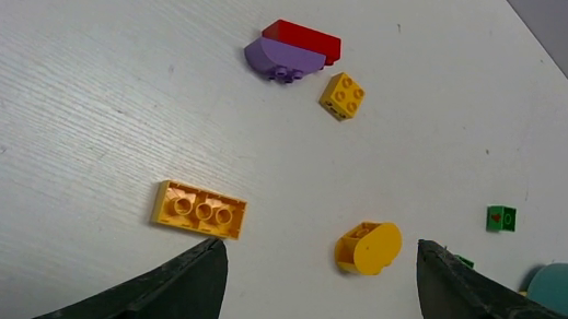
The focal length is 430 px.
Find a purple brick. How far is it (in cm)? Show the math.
Pixel: (279, 60)
Opposite edges: (245, 51), (313, 71)
Apparent span = sqrt((313 - 245)^2 + (71 - 51)^2) = 71 px
Physical span ≈ 5.9 cm
Depth = focal length * physical span / apparent span = 430 * 5.9 / 71 = 35.7 cm
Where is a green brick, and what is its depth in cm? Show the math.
Pixel: (500, 215)
Opposite edges: (487, 217), (515, 219)
Apparent span = sqrt((515 - 487)^2 + (219 - 217)^2) = 28 px
Physical span ≈ 3.7 cm
Depth = focal length * physical span / apparent span = 430 * 3.7 / 28 = 56.8 cm
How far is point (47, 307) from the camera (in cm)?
28.2
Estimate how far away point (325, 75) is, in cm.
41.6
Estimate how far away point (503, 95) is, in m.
0.59
